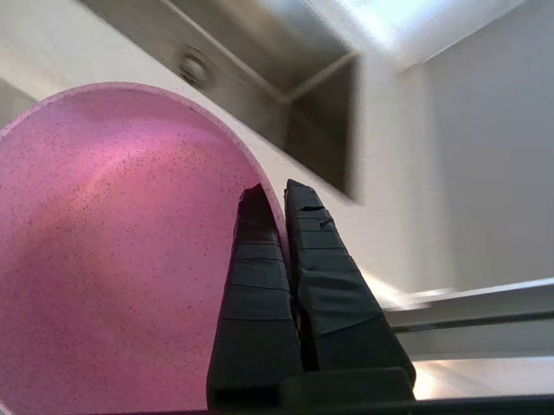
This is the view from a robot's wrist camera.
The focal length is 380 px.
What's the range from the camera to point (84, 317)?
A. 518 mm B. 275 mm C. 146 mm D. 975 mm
C
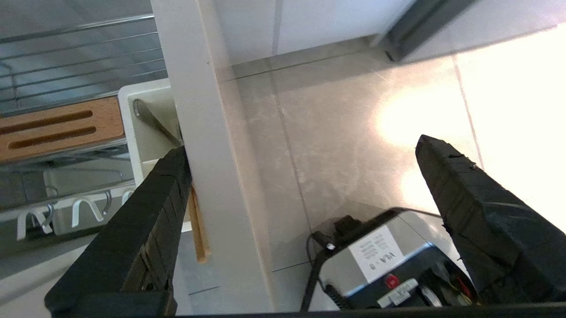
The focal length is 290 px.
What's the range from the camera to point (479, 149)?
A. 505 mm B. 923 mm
B
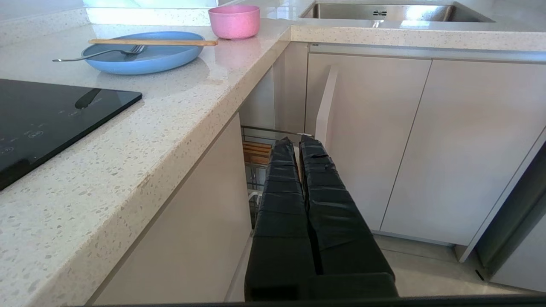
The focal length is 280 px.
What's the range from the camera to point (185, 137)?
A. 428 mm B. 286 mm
B
